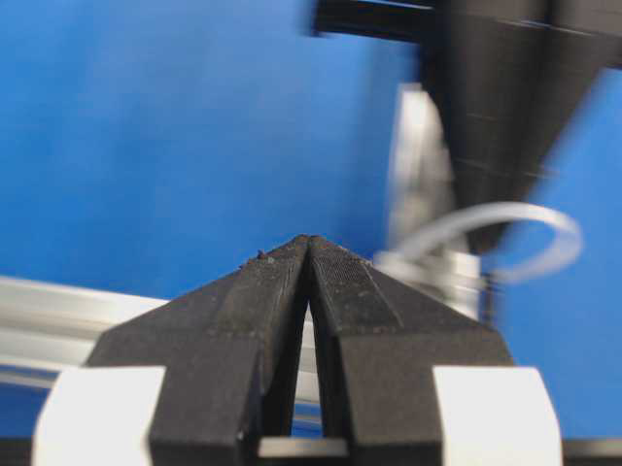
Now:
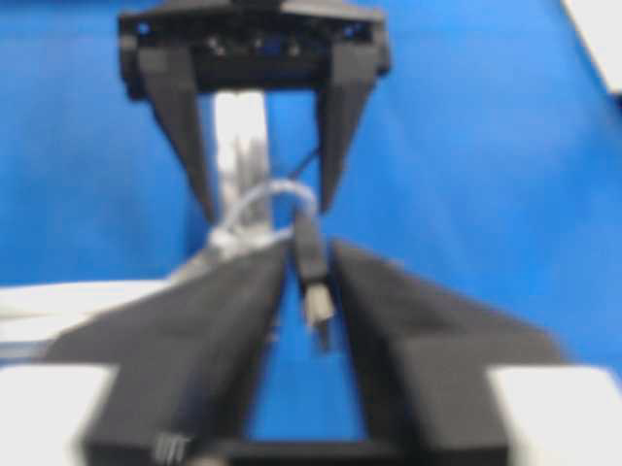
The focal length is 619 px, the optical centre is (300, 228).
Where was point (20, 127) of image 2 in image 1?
[144, 63]
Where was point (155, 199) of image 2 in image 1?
[305, 187]
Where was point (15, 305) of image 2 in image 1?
[85, 312]
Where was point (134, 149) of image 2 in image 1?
[286, 113]
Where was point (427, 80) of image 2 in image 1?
out of view
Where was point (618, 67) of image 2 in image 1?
out of view
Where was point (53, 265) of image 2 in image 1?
[153, 256]
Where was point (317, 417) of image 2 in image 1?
out of view
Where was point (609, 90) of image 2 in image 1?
out of view
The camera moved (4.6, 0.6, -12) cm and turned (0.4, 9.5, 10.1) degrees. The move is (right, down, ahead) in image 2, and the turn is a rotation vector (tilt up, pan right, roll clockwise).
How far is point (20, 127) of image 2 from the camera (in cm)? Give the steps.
Same point in image 1: (144, 63)
Lens distortion: small
Without the rotation = (144, 63) rotated by (-0.4, -9.5, -10.1) degrees = (1, 99)
Parallax in y = 99 - 127 = -28 px
Pixels from centre = 99 - 228 = -129 px
Depth = (focal length * move down - pixels from centre * move ahead) / parallax = (619 * 0.6 - (-129) * (-12)) / (-28) = (371.4 - 1548) / (-28) = -1176.6 / (-28) = 42.0 cm
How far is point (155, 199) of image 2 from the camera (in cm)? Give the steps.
Same point in image 1: (305, 187)
Lens distortion: small
Without the rotation = (305, 187) rotated by (-0.4, -9.5, -10.1) degrees = (195, 200)
Parallax in x = 195 - 155 = 40 px
Pixels from centre = 195 - 300 = -105 px
Depth = (focal length * move right - pixels from centre * move ahead) / parallax = (619 * 4.6 - (-105) * (-12)) / 40 = (2847.4 - 1260) / 40 = 1587.4 / 40 = 39.7 cm
